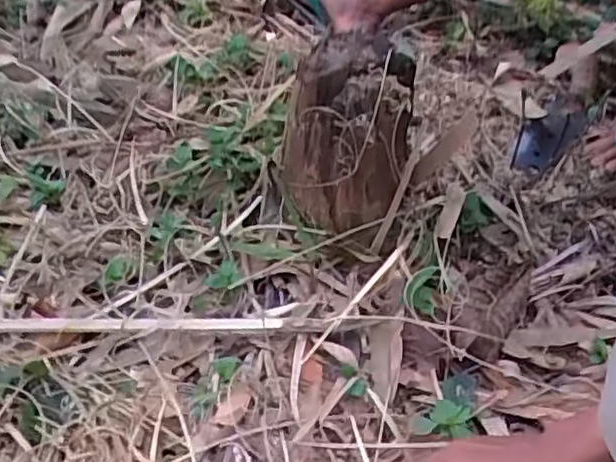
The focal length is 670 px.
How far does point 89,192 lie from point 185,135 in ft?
0.51

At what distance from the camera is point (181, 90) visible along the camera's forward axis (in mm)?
1047

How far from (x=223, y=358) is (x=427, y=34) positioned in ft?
2.45

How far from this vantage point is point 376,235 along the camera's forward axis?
0.79m

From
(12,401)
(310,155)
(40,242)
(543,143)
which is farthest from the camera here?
(543,143)

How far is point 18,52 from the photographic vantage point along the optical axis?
44.73 inches

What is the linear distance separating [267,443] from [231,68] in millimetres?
640

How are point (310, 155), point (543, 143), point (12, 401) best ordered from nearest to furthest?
point (12, 401)
point (310, 155)
point (543, 143)

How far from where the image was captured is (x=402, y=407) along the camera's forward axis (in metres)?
0.71

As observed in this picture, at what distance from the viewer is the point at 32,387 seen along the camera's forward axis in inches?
27.23

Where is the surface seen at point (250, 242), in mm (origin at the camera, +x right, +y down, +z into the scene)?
(-70, 14, 826)

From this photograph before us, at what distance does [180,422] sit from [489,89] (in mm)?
720

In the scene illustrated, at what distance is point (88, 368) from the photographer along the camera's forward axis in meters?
0.74

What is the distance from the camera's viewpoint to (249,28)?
4.007 ft

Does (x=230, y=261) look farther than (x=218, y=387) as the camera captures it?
Yes

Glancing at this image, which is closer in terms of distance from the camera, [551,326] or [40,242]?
[551,326]

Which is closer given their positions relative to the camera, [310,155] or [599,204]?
[310,155]

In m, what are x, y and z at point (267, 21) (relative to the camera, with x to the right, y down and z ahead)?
(-0.073, -0.379, 1.217)

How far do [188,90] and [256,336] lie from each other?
0.46m

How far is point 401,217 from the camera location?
79.5 centimetres

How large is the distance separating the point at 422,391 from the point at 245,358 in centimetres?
19.9

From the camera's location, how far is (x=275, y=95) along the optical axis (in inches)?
39.89

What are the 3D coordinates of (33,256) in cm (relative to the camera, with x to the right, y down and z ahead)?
(-35.1, 3.3, 87.2)
